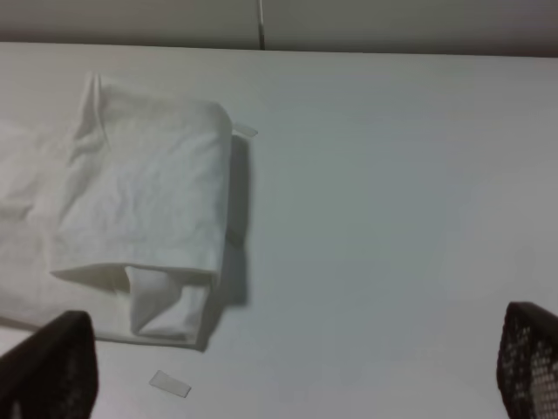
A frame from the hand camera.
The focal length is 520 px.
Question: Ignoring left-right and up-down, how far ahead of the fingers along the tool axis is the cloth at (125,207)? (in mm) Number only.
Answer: 316

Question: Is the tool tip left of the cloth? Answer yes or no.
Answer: no

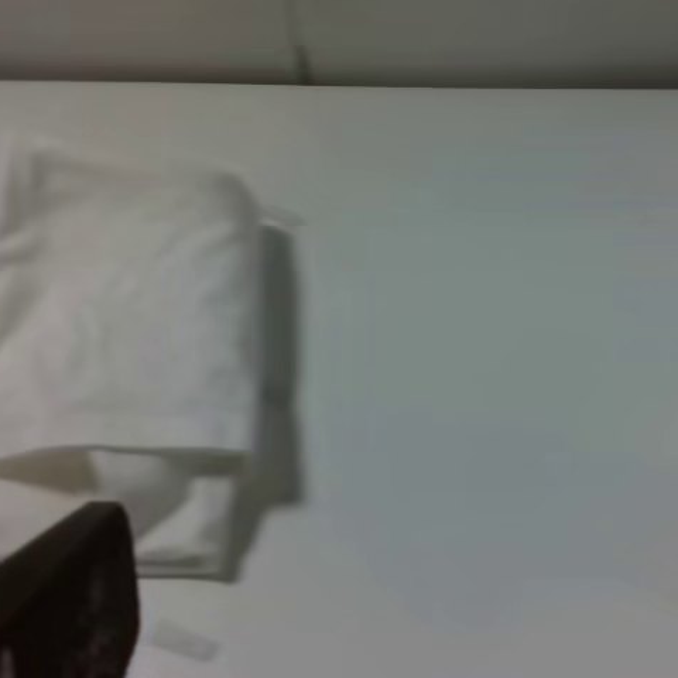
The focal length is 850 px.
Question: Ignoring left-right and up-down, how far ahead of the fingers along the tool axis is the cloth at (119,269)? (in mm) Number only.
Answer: 348

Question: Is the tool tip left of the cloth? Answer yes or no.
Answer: no

